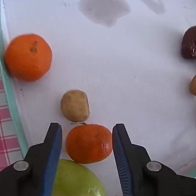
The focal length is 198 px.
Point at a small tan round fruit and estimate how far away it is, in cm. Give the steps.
Location: (75, 105)
Endpoints: (74, 89), (74, 122)
Apparent size = 122 − 89 = 33 px
True size ≈ 2.6 cm
Depth = focal length × true size ÷ apparent size = 198 × 2.6 ÷ 33 = 15.6 cm
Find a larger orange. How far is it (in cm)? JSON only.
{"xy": [28, 57], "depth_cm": 14.3}
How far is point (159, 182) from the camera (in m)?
0.07
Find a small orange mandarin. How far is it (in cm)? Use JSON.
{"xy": [88, 143], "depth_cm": 13.3}
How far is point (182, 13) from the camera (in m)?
0.24
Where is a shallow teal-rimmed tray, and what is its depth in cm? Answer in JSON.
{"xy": [146, 29], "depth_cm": 21.3}
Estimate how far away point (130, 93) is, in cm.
18.5
